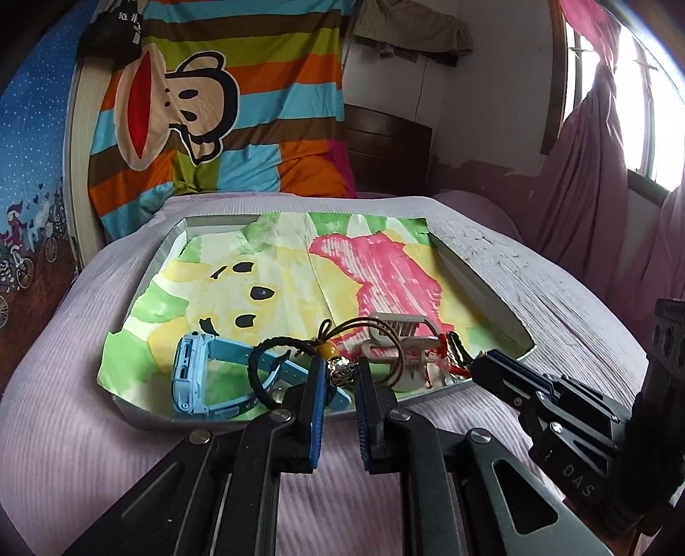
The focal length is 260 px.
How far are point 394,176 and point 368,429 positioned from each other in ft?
5.636

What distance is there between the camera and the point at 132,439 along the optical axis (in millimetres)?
107

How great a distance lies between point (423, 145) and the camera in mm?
1473

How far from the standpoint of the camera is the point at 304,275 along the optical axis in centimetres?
28.0

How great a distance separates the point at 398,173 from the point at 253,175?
37.92 inches

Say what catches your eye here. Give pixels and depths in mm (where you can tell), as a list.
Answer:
- black braided band (260, 368)
- cartoon monkey (179, 111): 823 mm
- light blue watch (192, 372): 120 mm
- painted paper (385, 274): 311 mm
- small silvery bead charm (340, 375): 127 mm
- pale lilac ribbed bedspread (76, 428)

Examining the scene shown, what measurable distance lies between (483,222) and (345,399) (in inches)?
42.14

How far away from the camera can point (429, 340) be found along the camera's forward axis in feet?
0.556

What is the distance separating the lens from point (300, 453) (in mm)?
66

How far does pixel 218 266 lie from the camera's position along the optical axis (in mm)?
260

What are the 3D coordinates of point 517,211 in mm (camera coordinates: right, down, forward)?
(820, -395, 956)

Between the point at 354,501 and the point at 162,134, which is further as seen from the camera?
the point at 162,134

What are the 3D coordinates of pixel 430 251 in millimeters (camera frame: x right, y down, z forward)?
(130, -66, 356)

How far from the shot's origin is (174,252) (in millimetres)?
244

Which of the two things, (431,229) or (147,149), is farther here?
(147,149)

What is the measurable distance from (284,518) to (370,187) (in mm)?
1662

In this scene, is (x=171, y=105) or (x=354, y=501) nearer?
(x=354, y=501)

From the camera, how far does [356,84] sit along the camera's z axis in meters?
1.210
